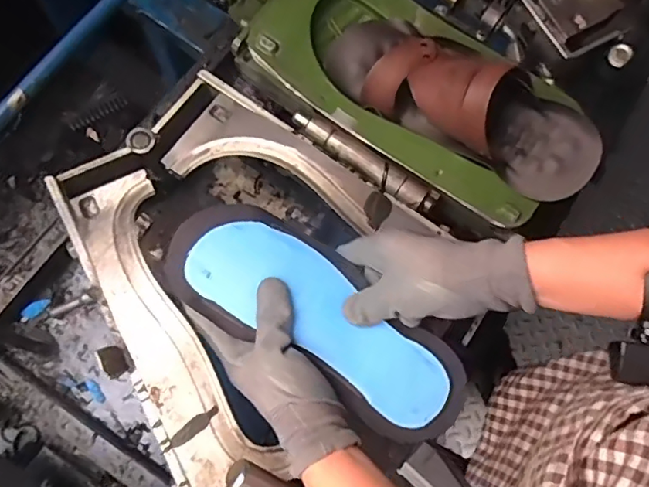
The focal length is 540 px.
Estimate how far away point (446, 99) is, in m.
0.48
